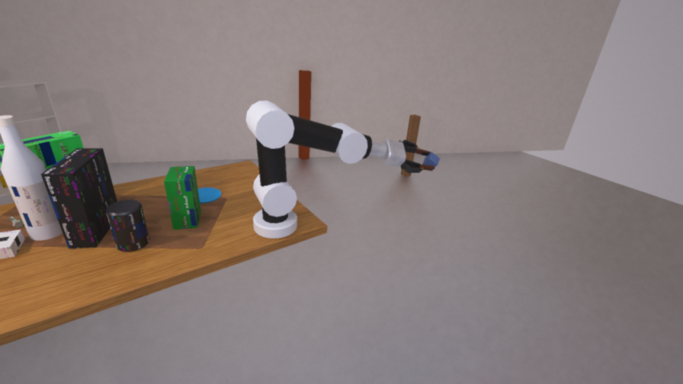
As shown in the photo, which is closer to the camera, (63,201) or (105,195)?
(63,201)

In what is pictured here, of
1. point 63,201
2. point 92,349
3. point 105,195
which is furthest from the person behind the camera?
point 92,349

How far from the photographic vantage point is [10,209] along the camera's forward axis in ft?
3.16

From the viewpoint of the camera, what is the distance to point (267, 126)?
77.9cm

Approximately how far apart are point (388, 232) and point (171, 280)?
1986 mm

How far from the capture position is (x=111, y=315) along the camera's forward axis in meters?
1.76

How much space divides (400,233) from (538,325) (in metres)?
1.05

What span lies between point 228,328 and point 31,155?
1229 mm

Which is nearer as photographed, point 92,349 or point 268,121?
point 268,121

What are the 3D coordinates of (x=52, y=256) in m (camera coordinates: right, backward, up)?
(-0.680, -0.803, -0.152)

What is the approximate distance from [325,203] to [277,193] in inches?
82.16

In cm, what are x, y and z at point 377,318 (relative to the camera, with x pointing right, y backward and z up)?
(19.6, -184.7, -68.8)

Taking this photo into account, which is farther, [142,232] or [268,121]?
[142,232]

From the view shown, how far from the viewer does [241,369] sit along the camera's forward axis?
5.038ft

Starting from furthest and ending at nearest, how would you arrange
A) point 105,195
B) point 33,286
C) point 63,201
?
point 105,195, point 63,201, point 33,286

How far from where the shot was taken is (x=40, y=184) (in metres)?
0.81

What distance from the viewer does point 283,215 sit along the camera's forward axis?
0.91 meters

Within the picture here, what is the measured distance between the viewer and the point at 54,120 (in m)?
2.11

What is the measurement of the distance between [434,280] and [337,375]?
897 millimetres

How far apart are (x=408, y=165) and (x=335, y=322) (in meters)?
1.10

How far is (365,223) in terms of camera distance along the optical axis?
8.849 ft

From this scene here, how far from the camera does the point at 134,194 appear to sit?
108.5 centimetres

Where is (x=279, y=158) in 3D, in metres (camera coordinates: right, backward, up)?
(-0.154, -0.846, 0.084)
